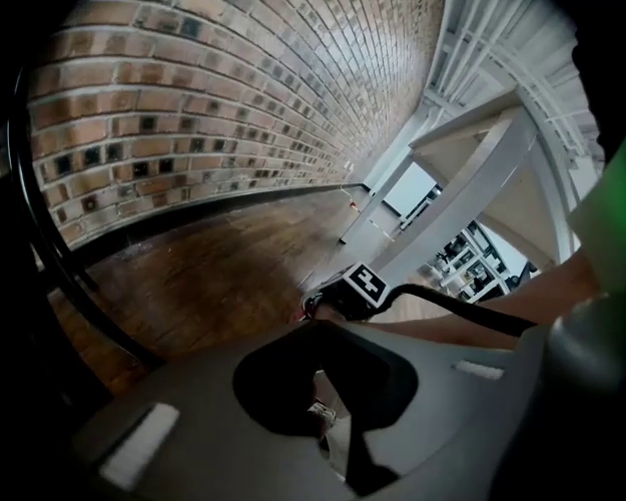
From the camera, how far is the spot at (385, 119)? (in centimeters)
Looks like 142.8 cm.

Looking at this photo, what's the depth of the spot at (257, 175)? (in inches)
About 27.5 in from the camera.

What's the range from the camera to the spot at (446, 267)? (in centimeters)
The camera is 254.2 cm from the spot at (446, 267).

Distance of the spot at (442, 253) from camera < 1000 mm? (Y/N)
N

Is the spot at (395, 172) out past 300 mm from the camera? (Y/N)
Y

